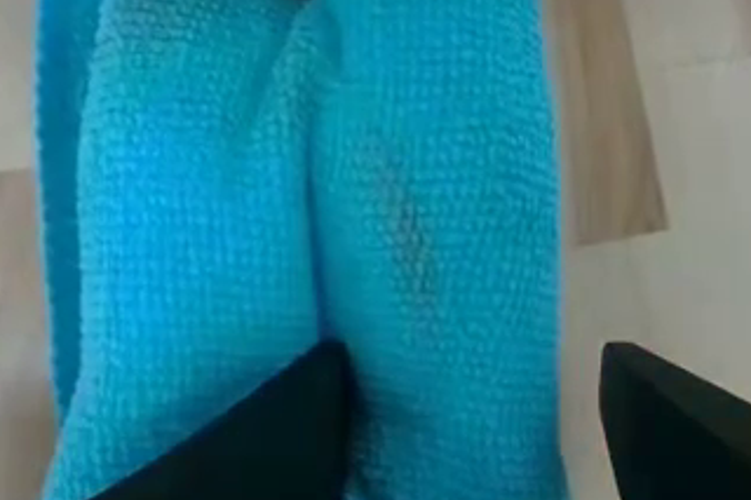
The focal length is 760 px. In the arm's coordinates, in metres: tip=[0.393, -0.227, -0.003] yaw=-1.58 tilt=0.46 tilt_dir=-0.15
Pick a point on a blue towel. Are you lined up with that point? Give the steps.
Blue towel: at (294, 146)
Going straight down, the gripper lands at: (469, 380)
Offset right in the image ≈ -0.025 m
Offset up in the image ≈ 0.033 m
Image right, in the arm's axes = (cos(yaw), sin(yaw)) = (cos(-1.58), sin(-1.58)) = (-0.009, -1.000)
Image up, in the arm's axes = (-sin(yaw), cos(yaw)) = (1.000, -0.009)
Move = offset right * image right + offset up * image up = -0.025 * (-0.009, -1.000) + 0.033 * (1.000, -0.009) = (0.033, 0.025) m
New position = tip + move = (0.393, -0.227) + (0.033, 0.025) = (0.426, -0.202) m
Distance to move = sqrt(0.033^2 + 0.025^2) = 0.041 m
Lined up (within 0.02 m)? 0.041 >= 0.02, so no
